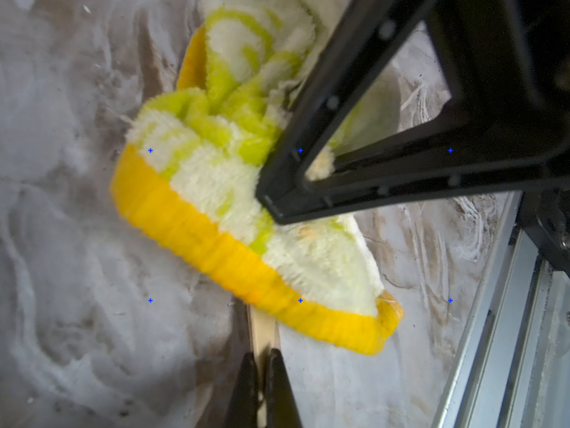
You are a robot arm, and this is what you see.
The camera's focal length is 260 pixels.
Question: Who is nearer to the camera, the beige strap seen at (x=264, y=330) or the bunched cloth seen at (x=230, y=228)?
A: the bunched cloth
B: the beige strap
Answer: A

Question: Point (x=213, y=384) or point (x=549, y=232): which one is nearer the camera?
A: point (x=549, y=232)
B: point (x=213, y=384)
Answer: B

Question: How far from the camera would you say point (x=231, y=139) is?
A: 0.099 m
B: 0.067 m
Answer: B

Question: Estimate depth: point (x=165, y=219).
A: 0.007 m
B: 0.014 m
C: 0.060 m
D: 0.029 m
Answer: C

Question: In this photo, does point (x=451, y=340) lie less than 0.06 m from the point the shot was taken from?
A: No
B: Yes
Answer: A

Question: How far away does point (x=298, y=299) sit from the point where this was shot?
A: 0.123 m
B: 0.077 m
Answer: B

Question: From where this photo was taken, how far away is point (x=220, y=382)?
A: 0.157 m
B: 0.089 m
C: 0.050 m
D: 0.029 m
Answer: B

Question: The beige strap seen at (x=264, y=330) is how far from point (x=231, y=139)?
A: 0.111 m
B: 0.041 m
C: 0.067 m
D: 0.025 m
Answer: C

